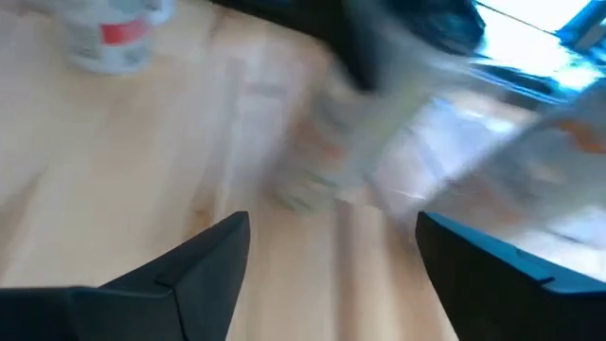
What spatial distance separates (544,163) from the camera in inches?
5.62

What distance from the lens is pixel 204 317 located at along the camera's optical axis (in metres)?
0.070

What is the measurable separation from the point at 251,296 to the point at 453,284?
0.134m

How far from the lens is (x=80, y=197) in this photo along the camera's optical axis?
0.184m

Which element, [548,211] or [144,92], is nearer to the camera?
[548,211]

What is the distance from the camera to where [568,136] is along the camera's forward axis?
134 mm

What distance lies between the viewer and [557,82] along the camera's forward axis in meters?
0.507

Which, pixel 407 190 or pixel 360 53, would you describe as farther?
pixel 407 190

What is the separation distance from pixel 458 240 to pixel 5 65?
11.83 inches

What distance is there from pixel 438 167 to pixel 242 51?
230 mm

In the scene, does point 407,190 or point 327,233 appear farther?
point 407,190

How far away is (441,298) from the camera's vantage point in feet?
0.298

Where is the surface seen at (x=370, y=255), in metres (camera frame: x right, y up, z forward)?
(0.047, -0.063, 0.230)

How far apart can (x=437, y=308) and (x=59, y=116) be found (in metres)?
0.300

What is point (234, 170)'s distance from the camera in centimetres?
23.0

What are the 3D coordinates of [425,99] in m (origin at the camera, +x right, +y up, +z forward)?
(0.049, 0.030, 0.128)

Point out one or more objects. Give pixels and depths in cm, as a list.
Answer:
- blurred can [331, 142]: 16.4 cm

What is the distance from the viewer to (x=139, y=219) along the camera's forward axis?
189 millimetres
